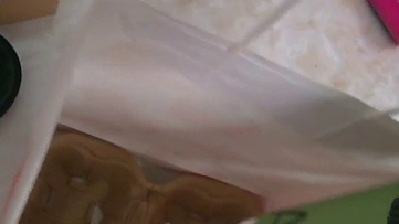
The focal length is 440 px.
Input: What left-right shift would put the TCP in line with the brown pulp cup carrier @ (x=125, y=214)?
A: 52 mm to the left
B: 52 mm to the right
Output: A
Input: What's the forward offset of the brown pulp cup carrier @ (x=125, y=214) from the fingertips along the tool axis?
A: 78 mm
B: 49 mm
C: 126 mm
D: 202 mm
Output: D
